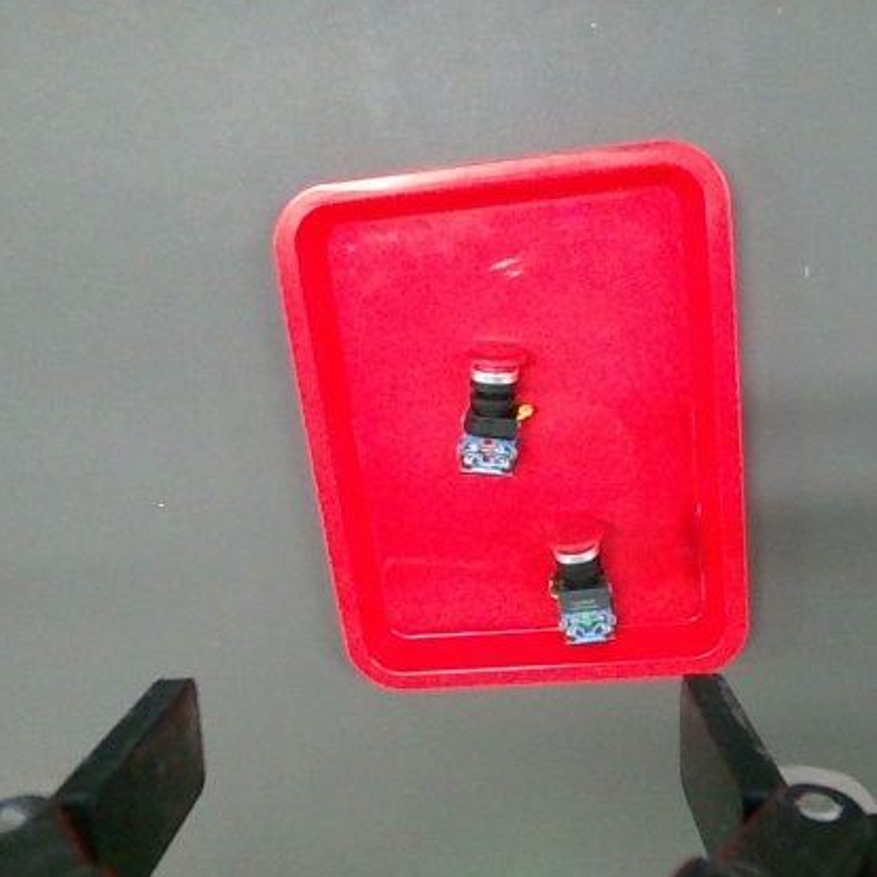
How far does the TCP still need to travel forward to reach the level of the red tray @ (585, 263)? approx. 346 mm
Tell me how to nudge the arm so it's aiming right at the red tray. right by 64 mm; up by 127 mm
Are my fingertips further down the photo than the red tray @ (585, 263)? yes
